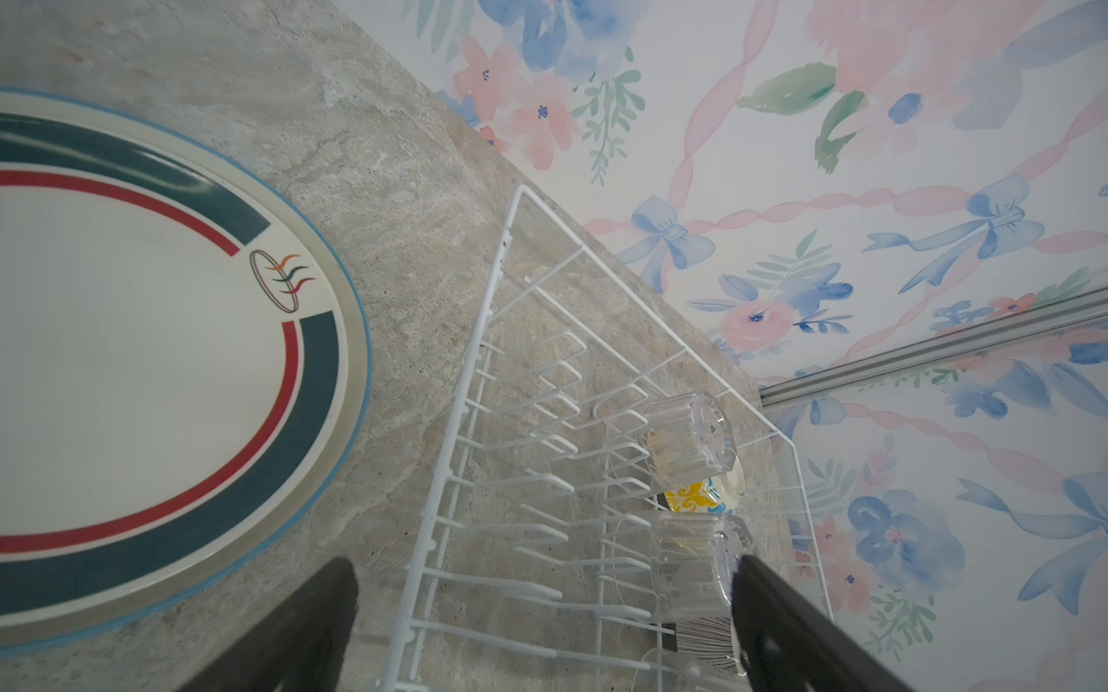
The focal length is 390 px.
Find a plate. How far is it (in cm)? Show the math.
Pixel: (186, 335)
Opposite edges: (185, 139), (185, 594)
Apparent size = 594 - 139 = 455 px
Real size ≈ 19.8 cm
Depth = focal length * real size / apparent size = 390 * 19.8 / 455 = 17.0 cm
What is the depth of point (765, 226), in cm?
53.2
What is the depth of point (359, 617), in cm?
21.2
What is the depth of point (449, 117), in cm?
40.2
